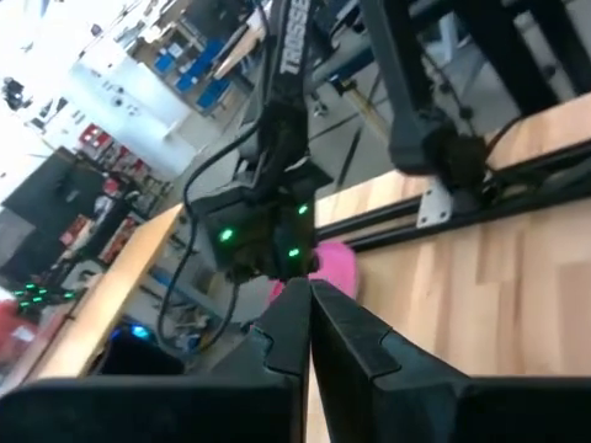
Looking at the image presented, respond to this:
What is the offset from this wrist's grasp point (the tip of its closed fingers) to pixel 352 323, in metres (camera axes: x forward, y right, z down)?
(-0.032, 0.007, 0.000)

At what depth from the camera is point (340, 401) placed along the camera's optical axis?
76mm

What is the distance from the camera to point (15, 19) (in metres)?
4.185

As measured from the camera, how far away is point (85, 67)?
5.032m

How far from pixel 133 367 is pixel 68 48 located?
419.4cm

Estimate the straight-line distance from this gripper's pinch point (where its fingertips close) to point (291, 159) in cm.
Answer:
29.7

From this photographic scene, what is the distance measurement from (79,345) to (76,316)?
43.2cm

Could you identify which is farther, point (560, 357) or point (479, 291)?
point (479, 291)

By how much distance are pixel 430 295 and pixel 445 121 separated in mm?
220

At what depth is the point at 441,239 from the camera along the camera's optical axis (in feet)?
1.889

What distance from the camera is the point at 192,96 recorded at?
19.061ft

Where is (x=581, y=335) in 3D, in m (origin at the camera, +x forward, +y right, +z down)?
(0.381, 0.265, 0.106)

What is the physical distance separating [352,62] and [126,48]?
5309 mm

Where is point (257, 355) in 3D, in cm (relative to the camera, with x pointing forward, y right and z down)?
(6.3, -0.6, 2.1)

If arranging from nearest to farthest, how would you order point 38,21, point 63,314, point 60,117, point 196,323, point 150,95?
point 63,314 < point 196,323 < point 38,21 < point 60,117 < point 150,95

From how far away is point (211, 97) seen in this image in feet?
19.626

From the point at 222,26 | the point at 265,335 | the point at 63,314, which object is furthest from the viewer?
the point at 222,26

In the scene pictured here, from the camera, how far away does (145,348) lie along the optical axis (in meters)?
2.495

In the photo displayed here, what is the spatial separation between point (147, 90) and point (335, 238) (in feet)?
18.065

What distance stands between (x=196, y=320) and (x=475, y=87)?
2.255 metres

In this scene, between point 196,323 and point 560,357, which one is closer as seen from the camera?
point 560,357

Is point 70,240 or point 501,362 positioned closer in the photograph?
point 501,362

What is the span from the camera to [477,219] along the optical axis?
1.770ft

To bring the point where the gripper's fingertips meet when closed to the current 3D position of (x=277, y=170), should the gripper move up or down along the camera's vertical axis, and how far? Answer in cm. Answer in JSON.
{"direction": "up", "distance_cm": 7.0}

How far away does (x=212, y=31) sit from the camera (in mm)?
3793

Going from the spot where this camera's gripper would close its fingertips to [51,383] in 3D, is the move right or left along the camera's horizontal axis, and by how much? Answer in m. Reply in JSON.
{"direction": "left", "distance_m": 0.025}

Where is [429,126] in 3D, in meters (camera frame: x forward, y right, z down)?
(0.468, 0.153, -0.110)
